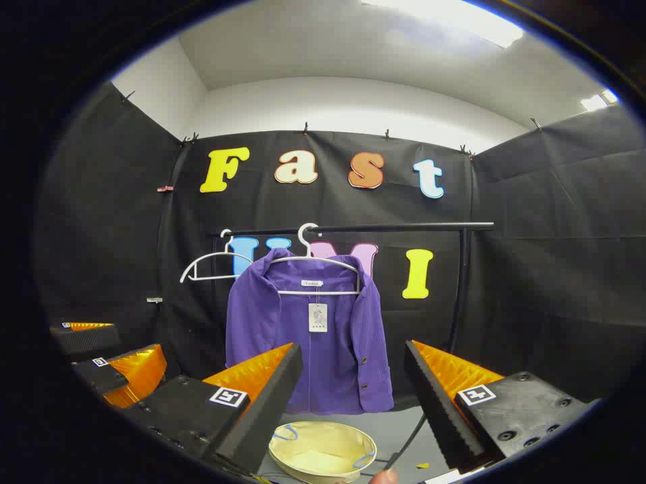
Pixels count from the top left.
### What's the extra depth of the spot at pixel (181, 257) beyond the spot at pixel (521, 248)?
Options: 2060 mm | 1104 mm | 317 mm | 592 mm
317 mm

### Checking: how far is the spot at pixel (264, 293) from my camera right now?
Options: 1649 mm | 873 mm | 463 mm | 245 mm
463 mm

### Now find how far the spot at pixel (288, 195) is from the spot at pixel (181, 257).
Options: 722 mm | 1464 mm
722 mm

